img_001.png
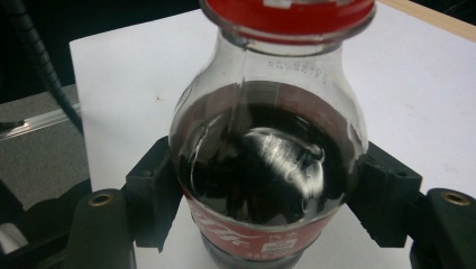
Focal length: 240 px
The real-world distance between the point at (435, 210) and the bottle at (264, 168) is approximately 4.3 centimetres.
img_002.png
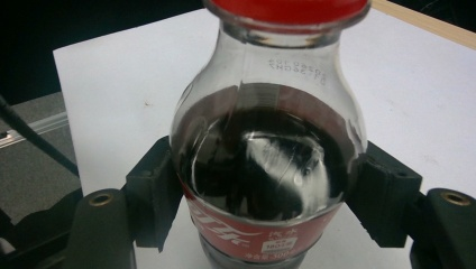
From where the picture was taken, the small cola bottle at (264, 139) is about 6.5 centimetres away.
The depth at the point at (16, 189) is 83.6 centimetres.
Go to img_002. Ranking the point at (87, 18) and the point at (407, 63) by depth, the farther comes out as the point at (87, 18).
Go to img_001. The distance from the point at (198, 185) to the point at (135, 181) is 1.8 centimetres.
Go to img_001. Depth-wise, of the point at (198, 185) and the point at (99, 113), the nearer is the point at (198, 185).
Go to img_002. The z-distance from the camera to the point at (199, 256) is 17.5 centimetres.
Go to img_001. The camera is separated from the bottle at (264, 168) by 6.6 centimetres.
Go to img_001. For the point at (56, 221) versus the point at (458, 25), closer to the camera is the point at (56, 221).
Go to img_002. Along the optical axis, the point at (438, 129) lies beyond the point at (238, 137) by 17.1 centimetres.
